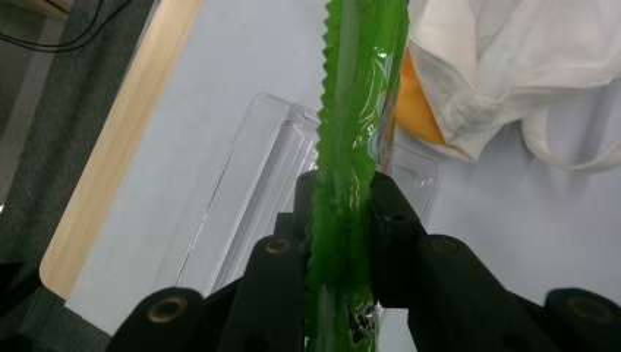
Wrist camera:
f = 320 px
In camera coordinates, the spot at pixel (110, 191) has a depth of 372mm.
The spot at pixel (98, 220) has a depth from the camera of 371mm.
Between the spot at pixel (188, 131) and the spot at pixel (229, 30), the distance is 122mm.
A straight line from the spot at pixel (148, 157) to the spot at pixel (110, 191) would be 68mm long.
